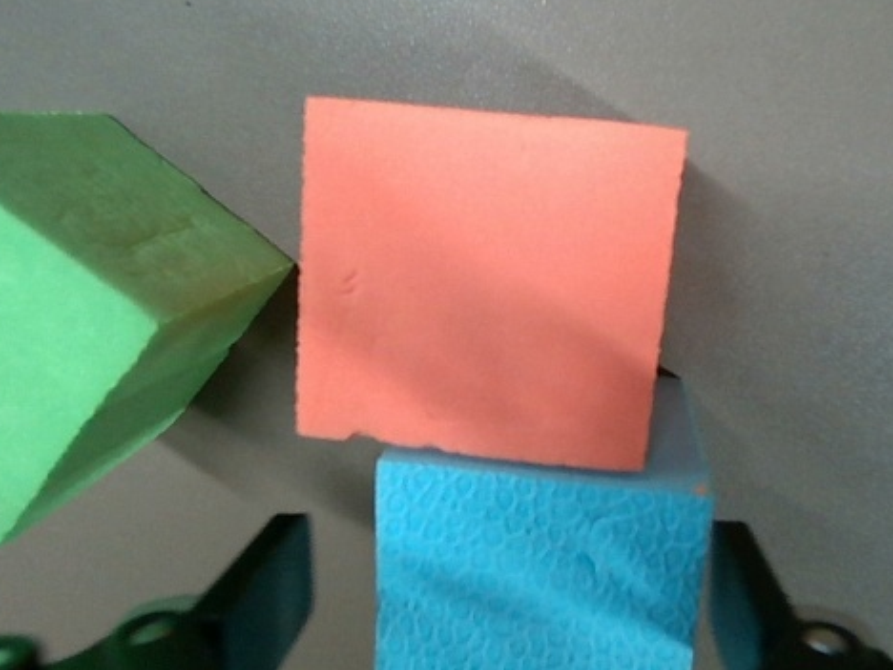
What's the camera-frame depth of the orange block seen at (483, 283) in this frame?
roughly 12.4 cm
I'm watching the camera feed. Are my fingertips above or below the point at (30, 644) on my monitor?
above
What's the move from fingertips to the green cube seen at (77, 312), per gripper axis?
left 7.4 cm / up 6.0 cm / back 3.1 cm
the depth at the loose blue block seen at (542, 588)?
roughly 13.3 cm
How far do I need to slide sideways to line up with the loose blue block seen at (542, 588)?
right 0.8 cm
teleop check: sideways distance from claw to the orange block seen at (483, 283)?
left 0.2 cm
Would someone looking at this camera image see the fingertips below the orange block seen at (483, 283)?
yes
